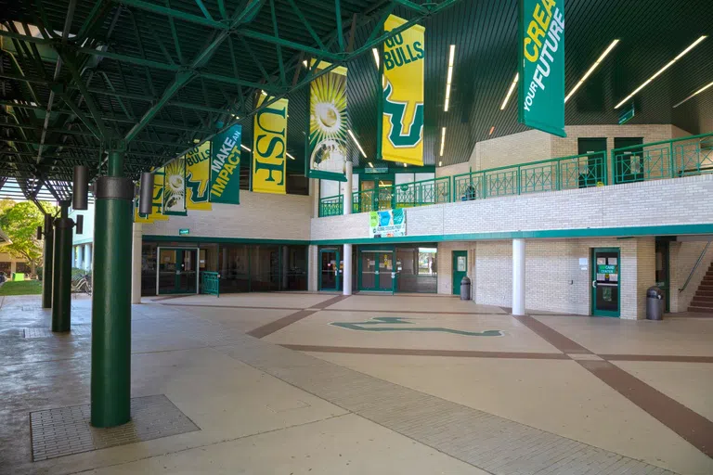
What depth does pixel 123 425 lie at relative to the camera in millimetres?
5316

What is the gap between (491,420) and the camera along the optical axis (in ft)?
18.0

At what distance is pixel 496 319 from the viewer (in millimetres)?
14219

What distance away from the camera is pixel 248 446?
4762 mm

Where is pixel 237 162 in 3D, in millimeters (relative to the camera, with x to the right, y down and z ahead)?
(-3034, -1901, 11727)

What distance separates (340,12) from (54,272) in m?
9.94

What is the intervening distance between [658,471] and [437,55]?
996 centimetres

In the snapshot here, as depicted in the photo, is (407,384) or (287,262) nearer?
(407,384)

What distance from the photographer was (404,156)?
7598 mm

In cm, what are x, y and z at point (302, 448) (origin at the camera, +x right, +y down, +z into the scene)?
(-56, 216, 472)

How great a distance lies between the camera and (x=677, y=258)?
1678 cm

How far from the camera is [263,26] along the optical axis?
6.88m

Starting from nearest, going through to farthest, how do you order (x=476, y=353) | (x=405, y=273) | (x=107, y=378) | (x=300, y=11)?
1. (x=107, y=378)
2. (x=300, y=11)
3. (x=476, y=353)
4. (x=405, y=273)

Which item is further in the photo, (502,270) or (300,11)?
(502,270)

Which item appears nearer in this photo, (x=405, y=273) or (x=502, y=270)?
(x=502, y=270)

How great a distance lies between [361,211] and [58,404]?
2015cm

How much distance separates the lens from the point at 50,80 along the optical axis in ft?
24.3

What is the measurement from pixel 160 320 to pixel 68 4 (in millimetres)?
9411

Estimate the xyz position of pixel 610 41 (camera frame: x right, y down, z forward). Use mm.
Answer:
(5898, -4561, 10711)

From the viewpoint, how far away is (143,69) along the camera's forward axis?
816cm

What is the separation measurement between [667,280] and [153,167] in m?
17.8

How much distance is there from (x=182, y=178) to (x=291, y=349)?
7069 millimetres

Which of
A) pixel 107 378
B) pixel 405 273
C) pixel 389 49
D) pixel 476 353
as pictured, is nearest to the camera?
pixel 107 378
